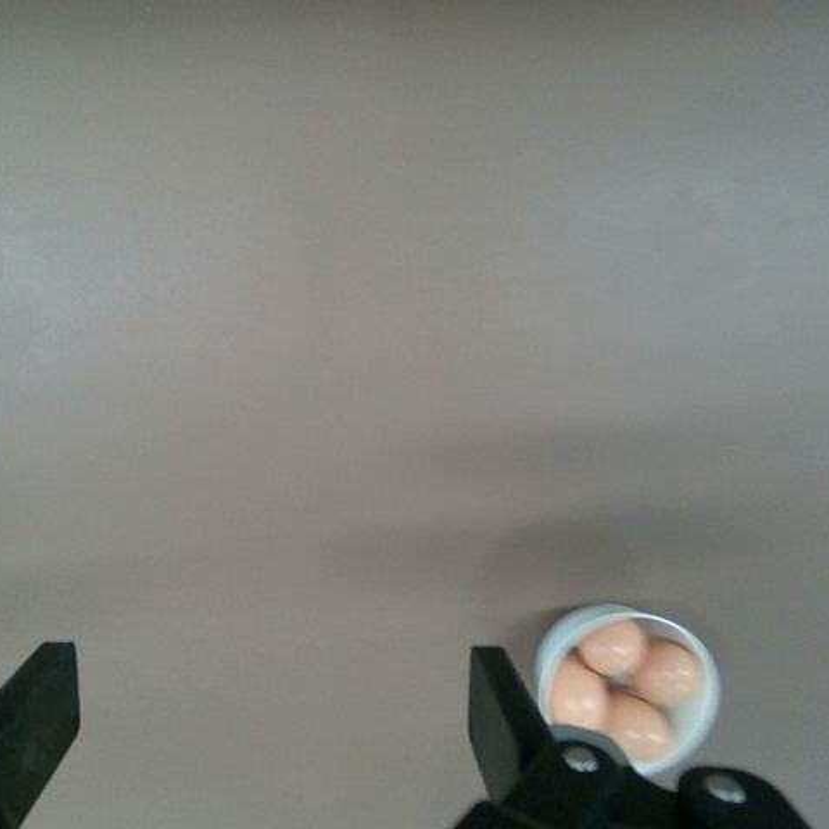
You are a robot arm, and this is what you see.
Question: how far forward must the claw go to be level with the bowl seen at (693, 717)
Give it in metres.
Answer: About 0.264 metres.

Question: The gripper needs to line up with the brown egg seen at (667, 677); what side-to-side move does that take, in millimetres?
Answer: Approximately 242 millimetres right.

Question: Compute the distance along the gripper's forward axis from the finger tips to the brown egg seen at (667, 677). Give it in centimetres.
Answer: About 25.9 centimetres, forward only.

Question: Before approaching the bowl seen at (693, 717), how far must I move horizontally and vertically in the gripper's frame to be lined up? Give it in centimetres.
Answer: Move the gripper 26.4 centimetres right and 17.6 centimetres down.

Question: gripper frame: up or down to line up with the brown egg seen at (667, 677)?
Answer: You'd move down.

